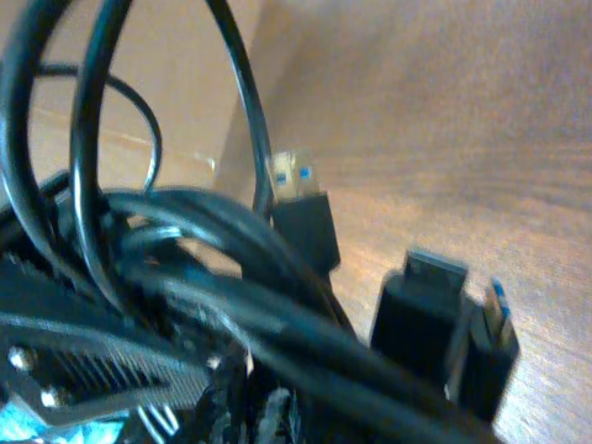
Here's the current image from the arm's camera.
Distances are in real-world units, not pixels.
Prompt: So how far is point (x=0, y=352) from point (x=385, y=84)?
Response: 0.377 meters

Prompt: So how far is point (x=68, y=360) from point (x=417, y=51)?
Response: 0.361 meters

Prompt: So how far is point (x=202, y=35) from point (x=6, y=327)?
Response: 0.879 meters

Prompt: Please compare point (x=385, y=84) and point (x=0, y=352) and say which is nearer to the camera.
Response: Point (x=0, y=352)

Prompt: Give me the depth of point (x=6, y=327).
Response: 0.105 meters

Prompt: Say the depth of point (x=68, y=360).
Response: 0.115 meters

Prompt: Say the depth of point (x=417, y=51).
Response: 0.363 meters

